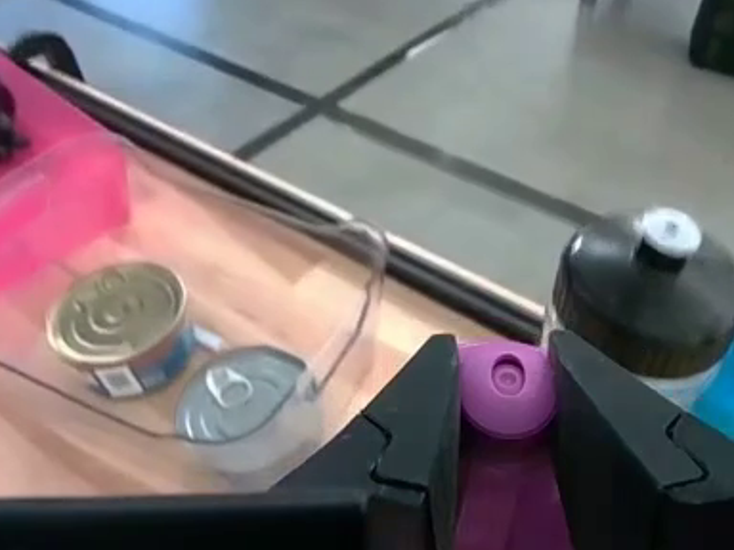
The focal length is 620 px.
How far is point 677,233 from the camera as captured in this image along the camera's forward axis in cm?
19.5

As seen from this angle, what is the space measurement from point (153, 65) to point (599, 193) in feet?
5.672

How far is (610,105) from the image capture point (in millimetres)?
2191

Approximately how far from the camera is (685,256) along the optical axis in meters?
0.194

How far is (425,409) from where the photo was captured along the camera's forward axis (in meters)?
0.076

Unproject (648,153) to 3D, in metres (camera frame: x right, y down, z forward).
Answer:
(0.952, -0.411, 1.987)

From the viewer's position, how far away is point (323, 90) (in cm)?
231.5

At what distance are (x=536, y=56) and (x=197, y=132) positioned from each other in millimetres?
1340

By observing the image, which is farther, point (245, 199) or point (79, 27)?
point (79, 27)

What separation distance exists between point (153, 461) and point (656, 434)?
1.282ft

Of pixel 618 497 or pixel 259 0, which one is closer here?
pixel 618 497

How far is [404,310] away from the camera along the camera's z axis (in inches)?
18.76

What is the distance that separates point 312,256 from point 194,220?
0.114 metres

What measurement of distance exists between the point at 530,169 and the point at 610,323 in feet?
6.052

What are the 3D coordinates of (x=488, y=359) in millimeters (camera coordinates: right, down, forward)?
(19, 13, 97)

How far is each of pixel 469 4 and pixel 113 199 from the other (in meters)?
2.633

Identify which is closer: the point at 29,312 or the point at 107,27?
the point at 29,312

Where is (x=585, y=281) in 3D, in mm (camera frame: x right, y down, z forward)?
(75, 2, 206)

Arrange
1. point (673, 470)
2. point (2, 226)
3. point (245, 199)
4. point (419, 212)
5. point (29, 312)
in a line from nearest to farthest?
point (673, 470) < point (2, 226) < point (29, 312) < point (245, 199) < point (419, 212)

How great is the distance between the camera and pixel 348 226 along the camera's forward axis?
1.700ft

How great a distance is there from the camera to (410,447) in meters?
0.067

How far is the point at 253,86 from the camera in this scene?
7.724 feet

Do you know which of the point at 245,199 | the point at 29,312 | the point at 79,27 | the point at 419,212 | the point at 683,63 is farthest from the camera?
the point at 79,27
